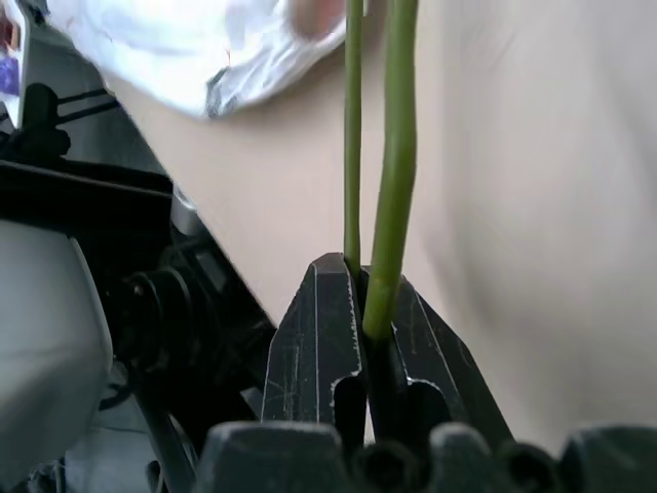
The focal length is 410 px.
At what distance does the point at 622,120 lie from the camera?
8.7 cm

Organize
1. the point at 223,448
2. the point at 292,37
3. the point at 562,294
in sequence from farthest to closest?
1. the point at 292,37
2. the point at 562,294
3. the point at 223,448

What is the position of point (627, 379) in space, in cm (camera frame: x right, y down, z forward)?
(6.7, 3.0, 8.9)

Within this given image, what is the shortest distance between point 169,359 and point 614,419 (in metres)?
0.321

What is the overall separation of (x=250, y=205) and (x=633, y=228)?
13.7 cm

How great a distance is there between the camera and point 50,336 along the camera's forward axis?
258 millimetres

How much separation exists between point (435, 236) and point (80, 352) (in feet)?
0.836

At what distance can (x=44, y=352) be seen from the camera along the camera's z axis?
251 mm

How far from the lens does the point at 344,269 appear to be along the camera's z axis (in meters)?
0.081

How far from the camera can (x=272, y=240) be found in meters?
0.171

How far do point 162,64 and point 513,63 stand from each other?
0.607 ft

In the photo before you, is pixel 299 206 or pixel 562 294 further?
pixel 299 206

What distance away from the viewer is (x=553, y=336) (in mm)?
98

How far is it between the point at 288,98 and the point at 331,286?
10.4cm

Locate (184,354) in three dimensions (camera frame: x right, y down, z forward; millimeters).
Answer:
(-118, 94, 343)

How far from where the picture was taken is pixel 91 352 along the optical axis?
10.78 inches

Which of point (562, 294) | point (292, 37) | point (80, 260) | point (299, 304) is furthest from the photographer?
point (80, 260)

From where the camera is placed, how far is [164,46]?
0.701ft

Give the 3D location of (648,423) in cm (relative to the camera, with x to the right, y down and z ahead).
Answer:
(7.0, 3.9, 8.7)

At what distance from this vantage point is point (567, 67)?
0.094m

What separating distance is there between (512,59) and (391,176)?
0.071 m

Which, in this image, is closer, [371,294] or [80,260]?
[371,294]
